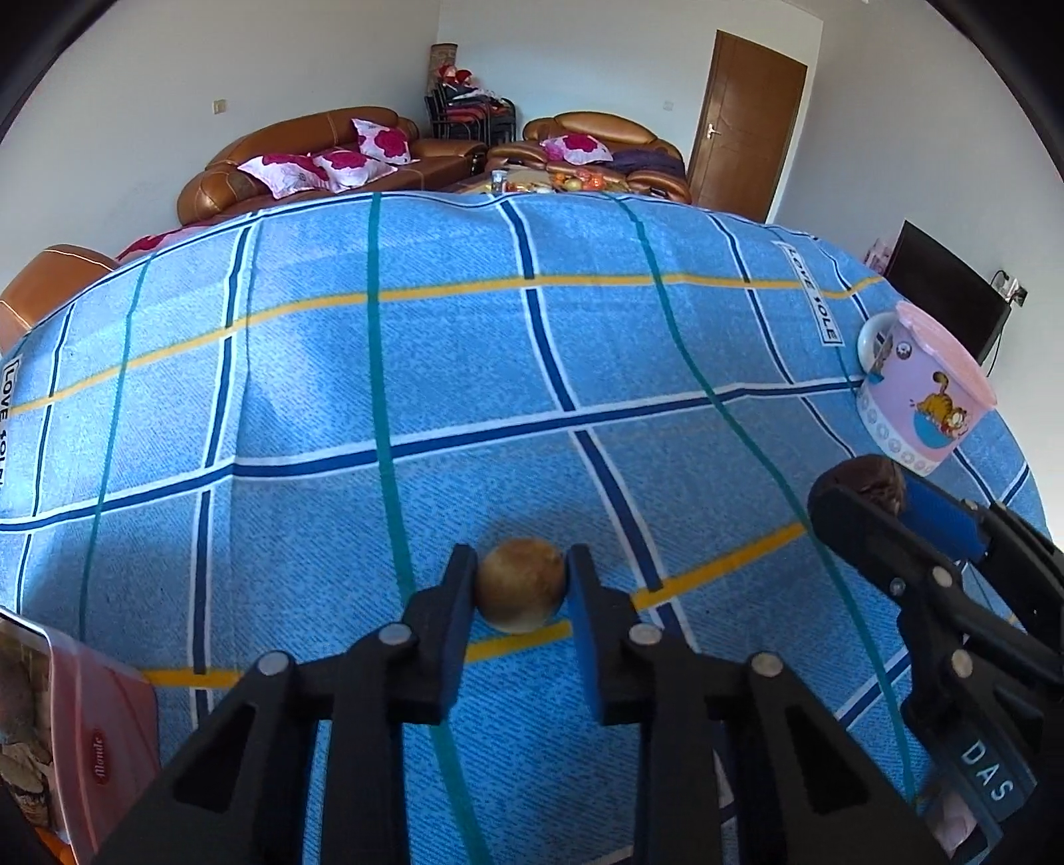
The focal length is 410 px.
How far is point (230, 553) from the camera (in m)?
0.114
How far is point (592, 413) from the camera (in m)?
0.172
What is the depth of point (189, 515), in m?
0.119
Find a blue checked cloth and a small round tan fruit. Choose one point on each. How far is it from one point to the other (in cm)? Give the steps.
Blue checked cloth: at (466, 373), depth: about 17.2 cm
Small round tan fruit: at (521, 584), depth: about 10.3 cm
Offset across the image: about 7.3 cm
Depth offset = 17.2 - 10.3 = 6.9 cm
Total distance = sqrt(offset across the image^2 + depth offset^2) = sqrt(7.3^2 + 6.9^2) = 10.0 cm
